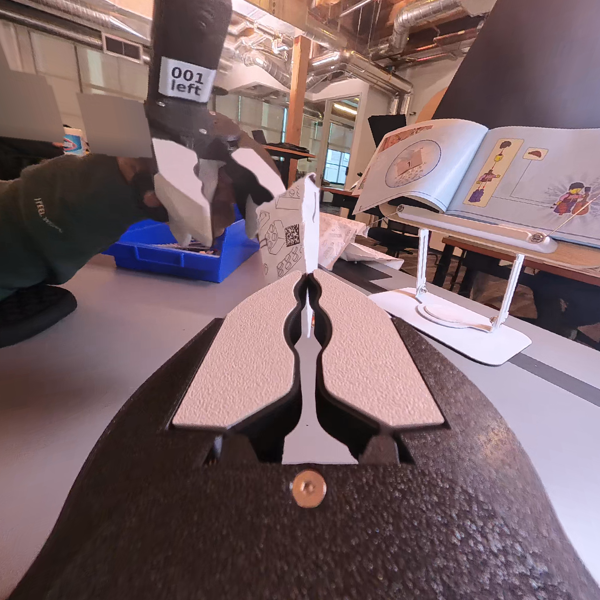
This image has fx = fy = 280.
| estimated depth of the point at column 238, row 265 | 0.6 m |
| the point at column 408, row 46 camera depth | 4.0 m |
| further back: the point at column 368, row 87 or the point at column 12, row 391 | The point at column 368, row 87 |
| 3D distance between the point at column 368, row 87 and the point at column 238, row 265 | 5.6 m |
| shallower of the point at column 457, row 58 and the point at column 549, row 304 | The point at column 549, row 304 |
